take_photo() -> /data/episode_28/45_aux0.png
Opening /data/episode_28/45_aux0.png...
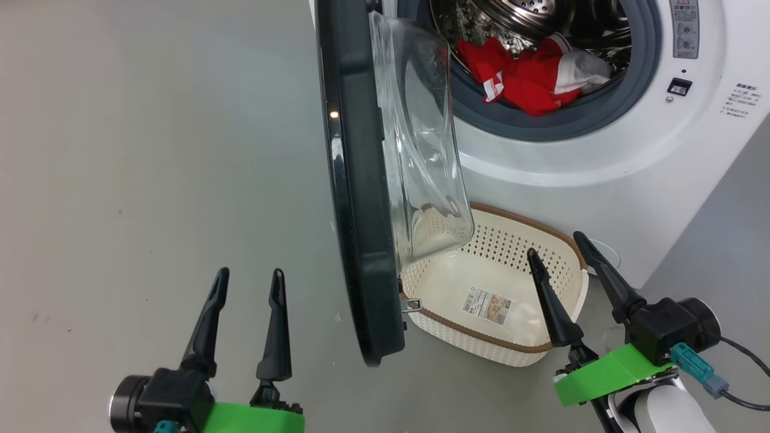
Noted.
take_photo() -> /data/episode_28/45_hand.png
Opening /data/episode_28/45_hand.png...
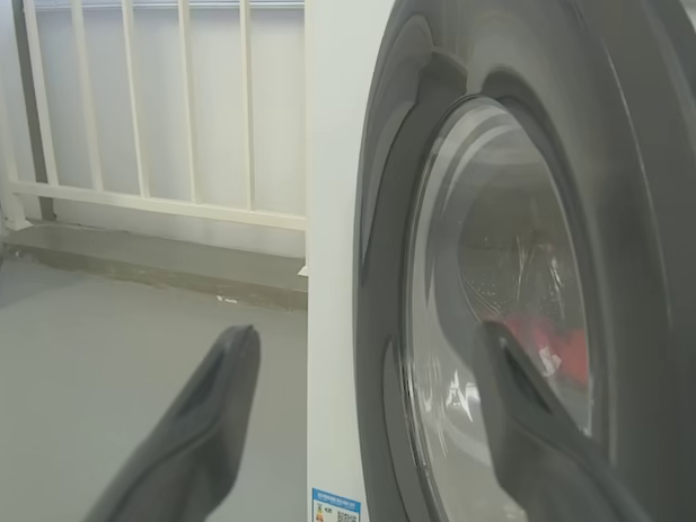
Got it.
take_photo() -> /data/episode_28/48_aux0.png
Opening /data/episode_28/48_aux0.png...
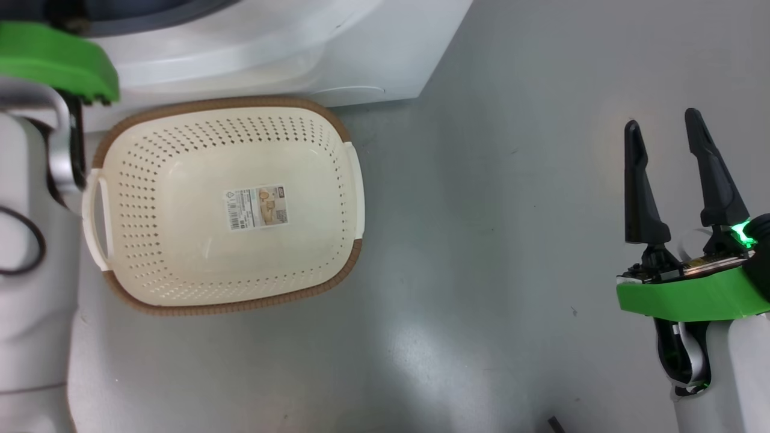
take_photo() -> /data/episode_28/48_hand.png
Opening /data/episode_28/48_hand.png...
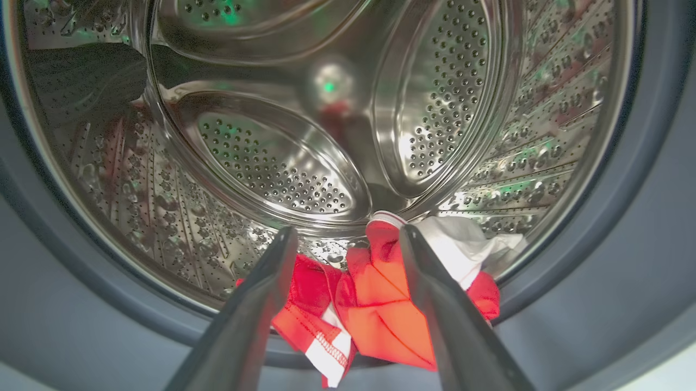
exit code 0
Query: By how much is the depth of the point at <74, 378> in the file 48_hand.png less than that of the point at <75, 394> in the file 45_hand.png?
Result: 1.03 meters.
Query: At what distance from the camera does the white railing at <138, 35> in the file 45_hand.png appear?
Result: 1.58 meters.
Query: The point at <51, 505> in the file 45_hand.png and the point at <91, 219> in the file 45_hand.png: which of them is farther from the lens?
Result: The point at <91, 219> in the file 45_hand.png.
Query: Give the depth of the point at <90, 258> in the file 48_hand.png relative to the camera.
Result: 0.18 meters.
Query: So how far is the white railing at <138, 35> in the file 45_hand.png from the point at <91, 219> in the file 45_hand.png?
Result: 0.71 meters.
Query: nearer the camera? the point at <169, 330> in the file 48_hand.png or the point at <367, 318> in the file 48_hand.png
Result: The point at <367, 318> in the file 48_hand.png.
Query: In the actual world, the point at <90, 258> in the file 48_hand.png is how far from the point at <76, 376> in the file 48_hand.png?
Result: 0.08 meters.
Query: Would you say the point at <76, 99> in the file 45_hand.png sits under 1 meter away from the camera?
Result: Nope.
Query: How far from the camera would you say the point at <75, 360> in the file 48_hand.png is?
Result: 0.14 meters.
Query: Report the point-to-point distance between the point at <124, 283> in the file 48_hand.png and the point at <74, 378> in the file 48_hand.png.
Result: 0.07 meters.
